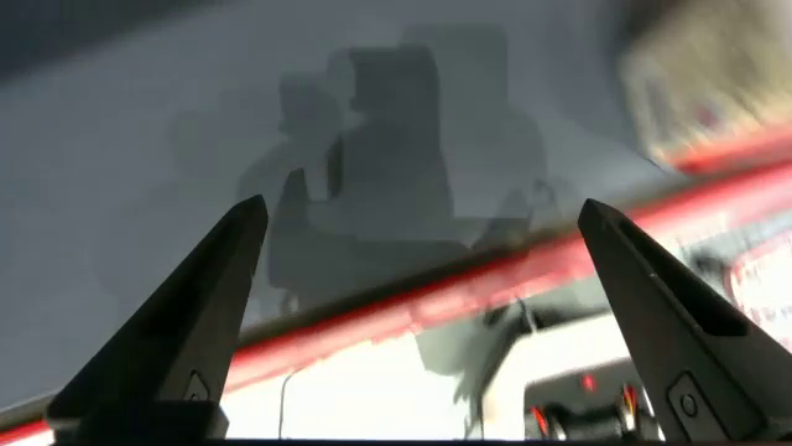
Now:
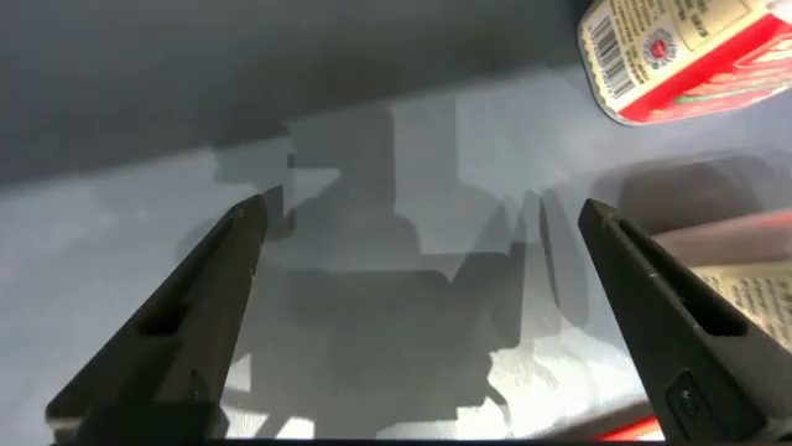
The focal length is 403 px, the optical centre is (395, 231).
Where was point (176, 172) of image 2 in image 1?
[223, 25]
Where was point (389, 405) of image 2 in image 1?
[415, 199]
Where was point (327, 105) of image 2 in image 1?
out of view
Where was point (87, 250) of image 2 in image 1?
[164, 95]
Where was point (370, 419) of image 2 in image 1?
[400, 211]
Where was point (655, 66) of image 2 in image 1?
out of view
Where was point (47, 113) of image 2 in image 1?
out of view
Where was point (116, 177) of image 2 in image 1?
[178, 35]
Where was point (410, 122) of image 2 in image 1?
out of view
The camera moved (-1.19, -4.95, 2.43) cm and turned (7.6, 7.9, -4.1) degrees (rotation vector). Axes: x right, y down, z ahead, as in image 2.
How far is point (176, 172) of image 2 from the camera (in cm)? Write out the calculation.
Match in image 1: (223, 25)
Lens distortion: small
With the camera's turn undone = (223, 25) rotated by (-7.6, -7.9, 4.1) degrees = (180, 64)
Shift in y = 64 - 172 = -108 px
Pixels from centre = 64 - 231 = -167 px
Depth = (focal length · move down - pixels from centre · move ahead) / shift = (403 · (-4.95) - (-167) · 2.43) / (-108) = (-1994.85 - (-405.81)) / (-108) = -1589.04 / (-108) = 14.7 cm
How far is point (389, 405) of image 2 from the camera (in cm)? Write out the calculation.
Match in image 1: (415, 199)
Lens distortion: small
With the camera's turn undone = (415, 199) rotated by (-7.6, -7.9, 4.1) degrees = (360, 252)
Shift in y = 252 - 405 = -153 px
Pixels from centre = 252 - 231 = 21 px
Depth = (focal length · move down - pixels from centre · move ahead) / shift = (403 · (-4.95) - 21 · 2.43) / (-153) = (-1994.85 - 51.03) / (-153) = -2045.88 / (-153) = 13.4 cm
